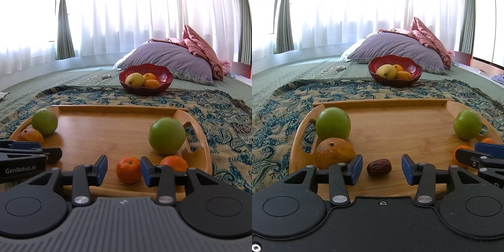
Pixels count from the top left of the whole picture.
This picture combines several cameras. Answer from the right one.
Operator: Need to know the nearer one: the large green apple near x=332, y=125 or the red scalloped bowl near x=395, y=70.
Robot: The large green apple
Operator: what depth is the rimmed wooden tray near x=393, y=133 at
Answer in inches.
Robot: About 10.3 in
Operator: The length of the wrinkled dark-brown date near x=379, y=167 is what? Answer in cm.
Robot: About 3.2 cm
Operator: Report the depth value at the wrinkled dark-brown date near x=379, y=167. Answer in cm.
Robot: About 17.5 cm
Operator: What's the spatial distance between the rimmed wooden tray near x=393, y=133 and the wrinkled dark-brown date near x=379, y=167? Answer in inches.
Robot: About 3.8 in
